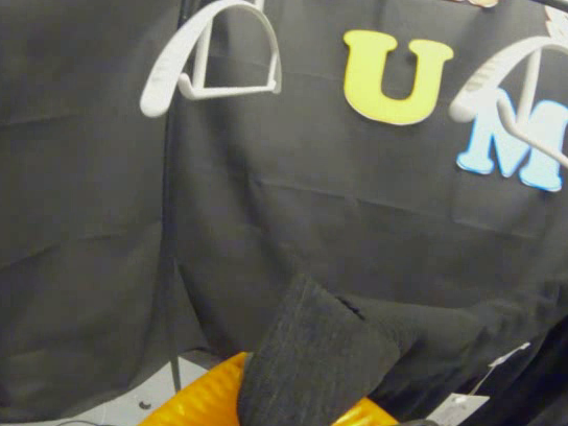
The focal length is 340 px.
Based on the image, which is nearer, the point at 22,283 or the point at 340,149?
the point at 22,283

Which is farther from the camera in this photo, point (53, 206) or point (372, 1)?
point (372, 1)

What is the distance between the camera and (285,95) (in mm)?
983

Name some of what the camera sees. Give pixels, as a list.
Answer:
- black garment (313, 370)

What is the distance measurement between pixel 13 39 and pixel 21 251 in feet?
1.761

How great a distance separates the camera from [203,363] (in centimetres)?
124.9

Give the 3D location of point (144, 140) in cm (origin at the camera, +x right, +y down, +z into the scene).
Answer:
(-40.6, -23.6, 88.8)

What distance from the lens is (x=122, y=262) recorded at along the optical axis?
91.9cm

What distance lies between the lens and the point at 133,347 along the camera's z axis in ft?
3.349

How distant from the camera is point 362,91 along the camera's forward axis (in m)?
0.937

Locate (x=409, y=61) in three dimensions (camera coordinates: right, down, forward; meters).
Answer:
(0.411, -0.534, 0.902)

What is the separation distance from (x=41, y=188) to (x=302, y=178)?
2.441ft

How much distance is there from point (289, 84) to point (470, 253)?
856mm

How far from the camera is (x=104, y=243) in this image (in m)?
0.845

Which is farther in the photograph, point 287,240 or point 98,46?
point 287,240

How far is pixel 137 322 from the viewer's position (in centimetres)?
101.8

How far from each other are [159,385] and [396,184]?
121.2cm

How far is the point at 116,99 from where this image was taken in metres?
0.745
